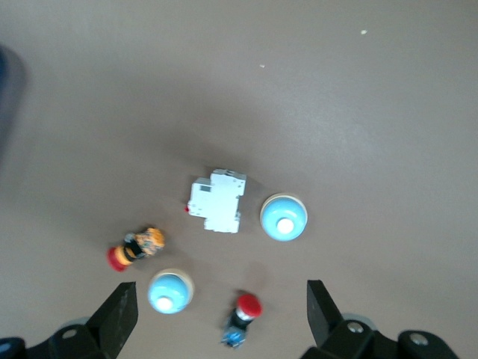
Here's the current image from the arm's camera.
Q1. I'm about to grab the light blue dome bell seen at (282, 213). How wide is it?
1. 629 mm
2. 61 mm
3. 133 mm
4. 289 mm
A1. 2

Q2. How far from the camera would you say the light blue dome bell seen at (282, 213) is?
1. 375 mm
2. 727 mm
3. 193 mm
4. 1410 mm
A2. 1

